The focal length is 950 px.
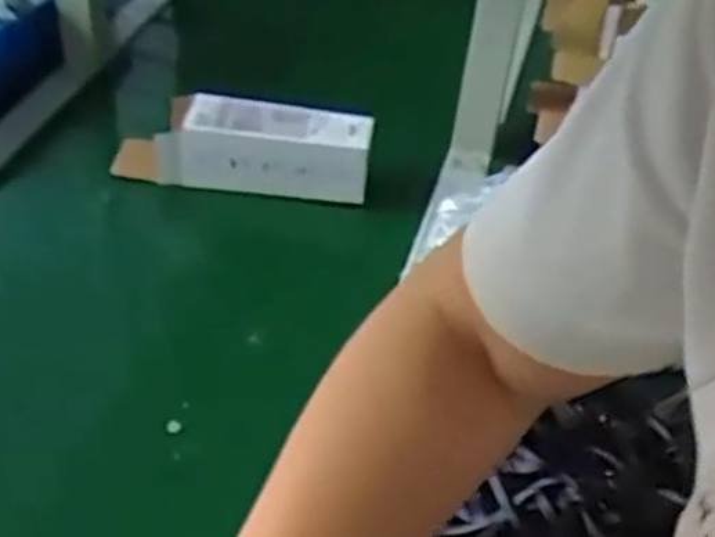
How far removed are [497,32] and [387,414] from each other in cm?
60.1

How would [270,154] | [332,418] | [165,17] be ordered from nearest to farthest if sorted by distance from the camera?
[332,418], [270,154], [165,17]

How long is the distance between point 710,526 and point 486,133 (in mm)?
752

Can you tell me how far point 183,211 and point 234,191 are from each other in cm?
5.4

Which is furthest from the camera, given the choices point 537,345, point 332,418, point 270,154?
point 270,154

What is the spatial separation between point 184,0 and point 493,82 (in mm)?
504

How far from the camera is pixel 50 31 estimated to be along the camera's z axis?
1076 millimetres

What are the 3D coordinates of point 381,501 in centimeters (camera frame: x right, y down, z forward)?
(1.0, 9.7, 39.8)

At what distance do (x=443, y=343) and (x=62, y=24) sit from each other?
83.7cm

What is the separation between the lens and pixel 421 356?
40.5 centimetres

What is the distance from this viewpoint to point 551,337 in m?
0.359

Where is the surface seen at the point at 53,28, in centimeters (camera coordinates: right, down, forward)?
(-34.8, -27.5, 107.7)

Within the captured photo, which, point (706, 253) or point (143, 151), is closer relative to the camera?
point (706, 253)

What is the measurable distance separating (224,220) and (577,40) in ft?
1.276

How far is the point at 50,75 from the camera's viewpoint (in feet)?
3.608

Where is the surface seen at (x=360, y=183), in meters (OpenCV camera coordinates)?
(0.002, -0.080, 0.898)

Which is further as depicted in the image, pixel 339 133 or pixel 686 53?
pixel 339 133

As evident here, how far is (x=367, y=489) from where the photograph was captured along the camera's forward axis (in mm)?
393

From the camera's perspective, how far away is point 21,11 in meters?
1.024

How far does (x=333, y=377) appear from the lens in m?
0.412

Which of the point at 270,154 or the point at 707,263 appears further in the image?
the point at 270,154

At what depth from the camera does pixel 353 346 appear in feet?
1.361

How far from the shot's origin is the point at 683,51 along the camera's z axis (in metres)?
0.267
